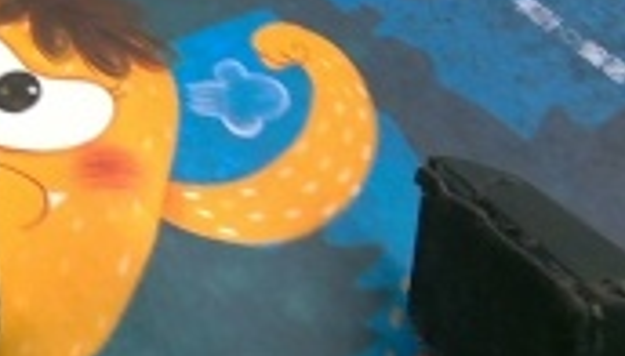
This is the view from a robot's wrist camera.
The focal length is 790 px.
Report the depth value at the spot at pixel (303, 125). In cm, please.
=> around 12.9cm
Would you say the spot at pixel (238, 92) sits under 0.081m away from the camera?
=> no
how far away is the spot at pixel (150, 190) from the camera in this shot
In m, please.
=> around 0.119m
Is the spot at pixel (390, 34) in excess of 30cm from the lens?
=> no
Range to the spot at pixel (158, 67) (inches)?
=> around 5.1in
